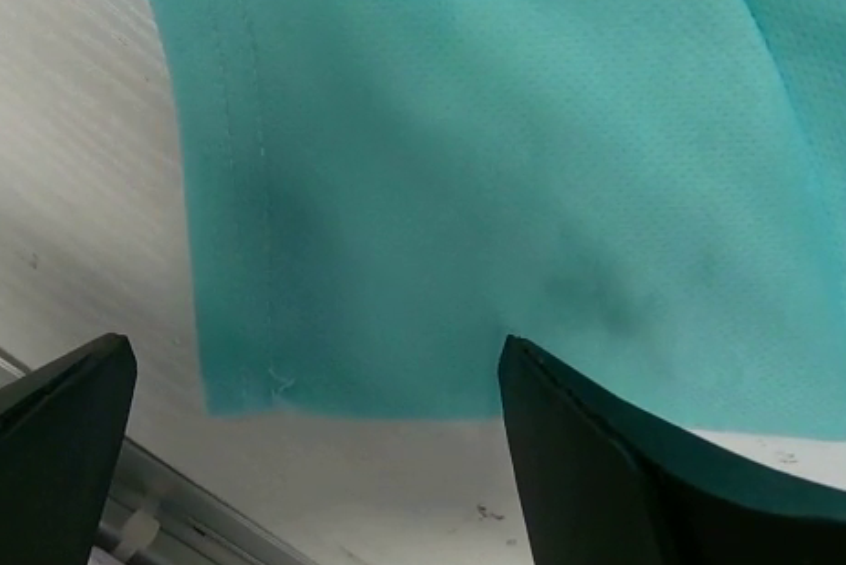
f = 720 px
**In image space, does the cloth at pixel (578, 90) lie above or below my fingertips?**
Above.

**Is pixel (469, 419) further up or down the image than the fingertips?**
Down.

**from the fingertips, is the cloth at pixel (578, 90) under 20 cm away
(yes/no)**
Yes.

